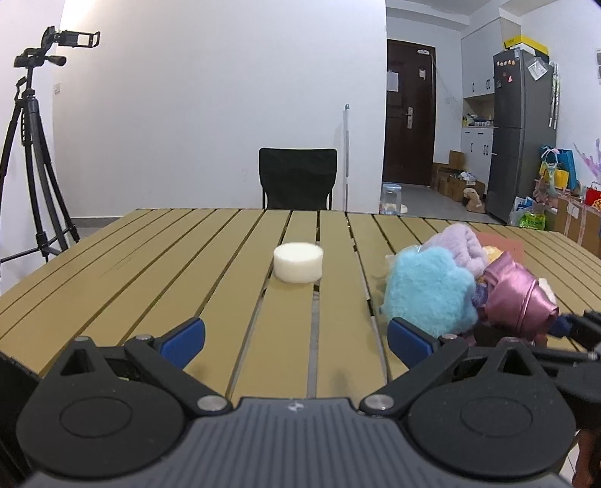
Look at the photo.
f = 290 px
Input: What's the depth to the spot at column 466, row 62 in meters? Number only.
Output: 3.00
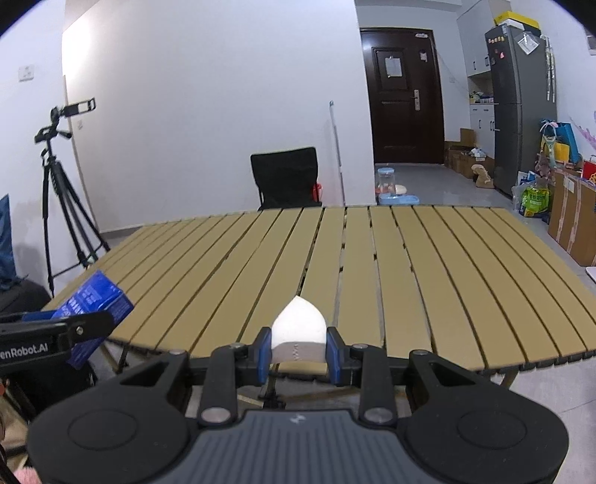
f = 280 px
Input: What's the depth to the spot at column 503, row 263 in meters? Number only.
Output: 0.41
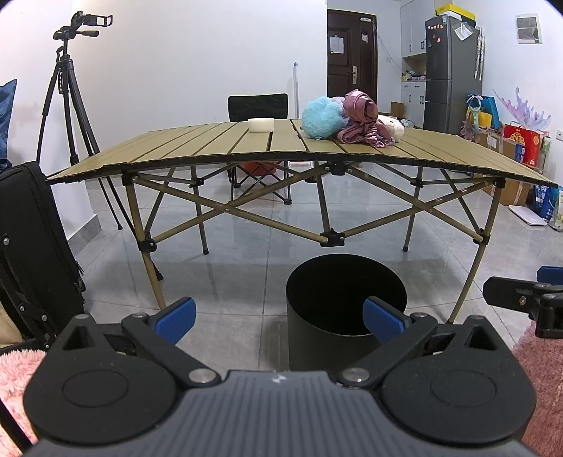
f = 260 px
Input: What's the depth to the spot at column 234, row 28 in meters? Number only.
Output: 1.53
